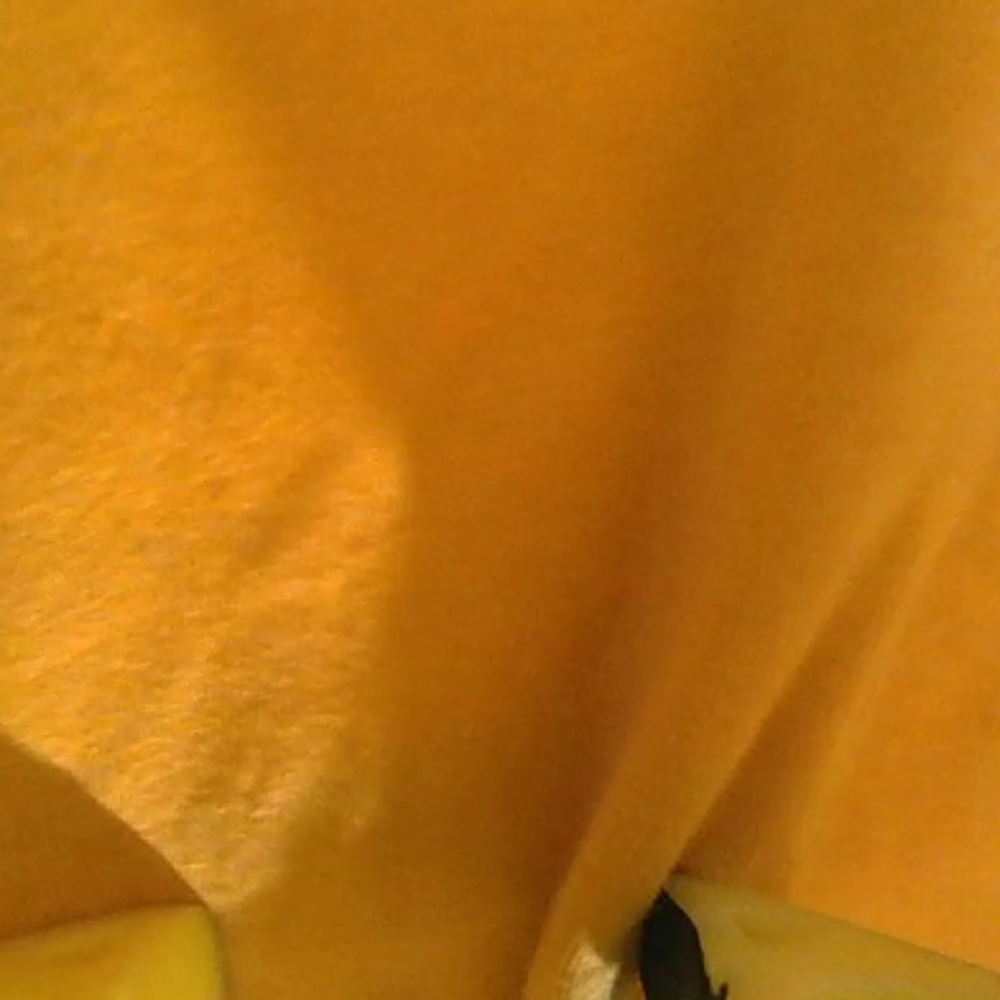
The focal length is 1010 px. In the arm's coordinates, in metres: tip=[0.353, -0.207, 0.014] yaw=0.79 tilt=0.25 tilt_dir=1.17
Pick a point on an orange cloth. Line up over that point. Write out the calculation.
Orange cloth: pixel (478, 442)
Spot straight below the gripper: (417, 930)
Offset right in the image ≈ 0.006 m
Offset up in the image ≈ 0.047 m
Image right, in the arm's axes = (cos(yaw), sin(yaw)) = (cos(0.79), sin(0.79)) = (0.704, 0.710)
Image up, in the arm's axes = (-sin(yaw), cos(yaw)) = (-0.710, 0.704)
Move = offset right × image right + offset up × image up = 0.006 × (0.704, 0.710) + 0.047 × (-0.710, 0.704) = (-0.029, 0.037) m
Goal = tip + move = (0.353, -0.207) + (-0.029, 0.037) = (0.324, -0.170) m
Distance to move = √((-0.029)² + 0.037²) = 0.047 m
Lined up to begin with (within 0.02 m)? 0.047 ≥ 0.02, so no
